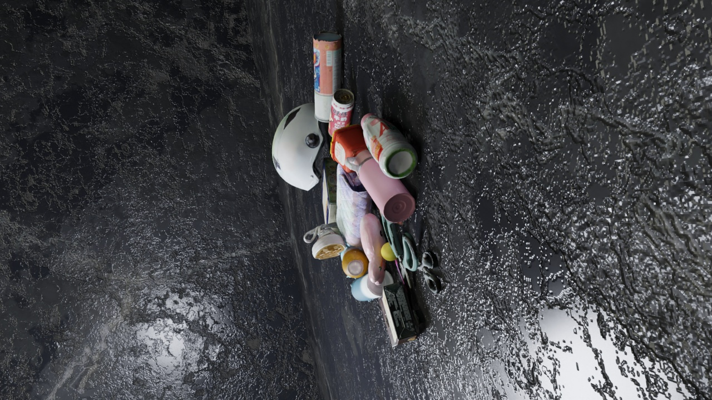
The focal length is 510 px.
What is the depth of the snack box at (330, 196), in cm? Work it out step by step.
Edges: (330, 157), (328, 224)
True size across the view ≈ 19.5 cm
Size in the image = sqrt((330 - 328)^2 + (224 - 157)^2) = 67 px
Distance from the camera = focal length * true size / size in the image = 510 * 19.5 / 67 = 148.4 cm
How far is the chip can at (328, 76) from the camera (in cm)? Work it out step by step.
Edges: (327, 31), (327, 122)
True size across the view ≈ 22.7 cm
Size in the image = 122 - 31 = 91 px
Distance from the camera = focal length * true size / size in the image = 510 * 22.7 / 91 = 127.2 cm
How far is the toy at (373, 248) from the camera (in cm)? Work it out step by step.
Edges: (367, 214), (382, 283)
True size across the view ≈ 15.7 cm
Size in the image = sqrt((382 - 367)^2 + (283 - 214)^2) = 71 px
Distance from the camera = focal length * true size / size in the image = 510 * 15.7 / 71 = 112.8 cm
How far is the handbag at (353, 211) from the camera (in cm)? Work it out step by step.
Edges: (353, 172), (353, 246)
True size across the view ≈ 18.2 cm
Size in the image = 246 - 172 = 74 px
Distance from the camera = focal length * true size / size in the image = 510 * 18.2 / 74 = 125.4 cm
